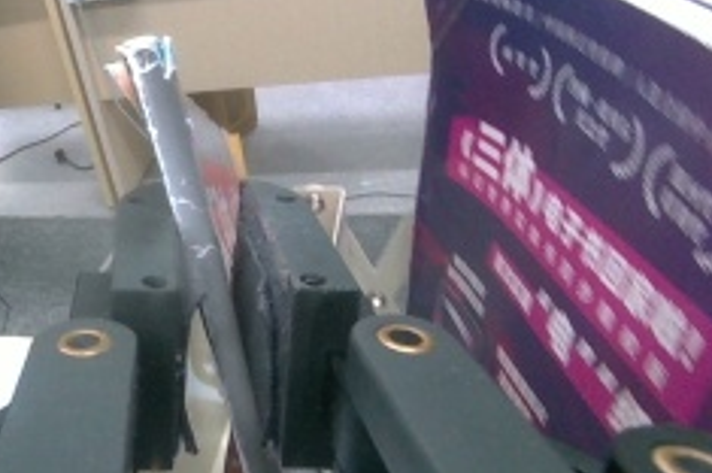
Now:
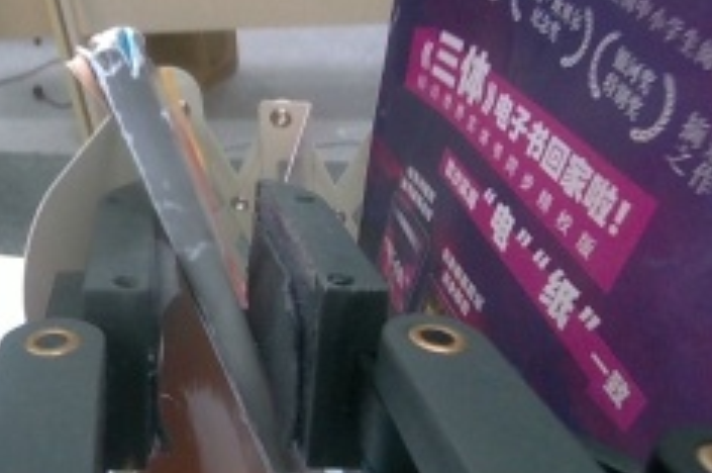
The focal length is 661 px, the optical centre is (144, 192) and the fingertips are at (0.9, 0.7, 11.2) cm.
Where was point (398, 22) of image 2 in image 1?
[435, 111]
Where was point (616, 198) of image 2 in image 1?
[686, 328]
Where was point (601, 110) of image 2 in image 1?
[661, 228]
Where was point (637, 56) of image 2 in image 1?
[693, 174]
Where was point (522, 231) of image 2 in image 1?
[582, 343]
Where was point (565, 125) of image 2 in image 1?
[621, 238]
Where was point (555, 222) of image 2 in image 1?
[620, 341]
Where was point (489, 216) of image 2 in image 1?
[546, 322]
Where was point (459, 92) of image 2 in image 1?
[503, 186]
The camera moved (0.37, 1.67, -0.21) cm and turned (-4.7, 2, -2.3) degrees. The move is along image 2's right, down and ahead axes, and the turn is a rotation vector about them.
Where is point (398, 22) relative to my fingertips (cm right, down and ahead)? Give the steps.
Match in image 1: (435, 111)
Lens distortion: small
With the camera's turn undone = (435, 111) rotated by (4.7, -2, 2.3) degrees = (415, 68)
Parallax in y = 68 - 22 = 46 px
Pixels from centre = 68 - 192 = -124 px
Depth = (focal length · move down - pixels from centre · move ahead) / parallax = (661 · 1.67 - (-124) · (-0.21)) / 46 = (1103.87 - 26.04) / 46 = 1077.83 / 46 = 23.4 cm
Right of the camera = (x - centre x) · depth / focal length = (398 - 144) · 23.4 / 661 = 9.0 cm
Down from the camera = (y - centre y) · depth / focal length = (22 - 192) · 23.4 / 661 = -6.0 cm
Offset = (right, down, depth) - fingertips = (9.0, -6.0, 23.4) - (0.9, 0.7, 11.2) = (8.1, -6.7, 12.2) cm
Between the fingers? no
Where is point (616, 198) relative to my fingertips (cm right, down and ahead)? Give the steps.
Match in image 1: (686, 328)
Lens distortion: small
With the camera's turn undone = (686, 328) rotated by (4.7, -2, 2.3) degrees = (637, 290)
Parallax in y = 290 - 198 = 92 px
Pixels from centre = 290 - 192 = 98 px
Depth = (focal length · move down - pixels from centre · move ahead) / parallax = (661 · 1.67 - 98 · (-0.21)) / 92 = (1103.87 - (-20.58)) / 92 = 1124.45 / 92 = 12.2 cm
Right of the camera = (x - centre x) · depth / focal length = (616 - 144) · 12.2 / 661 = 8.7 cm
Down from the camera = (y - centre y) · depth / focal length = (198 - 192) · 12.2 / 661 = 0.1 cm
Offset = (right, down, depth) - fingertips = (8.7, 0.1, 12.2) - (0.9, 0.7, 11.2) = (7.8, -0.6, 1.0) cm
Between the fingers? no
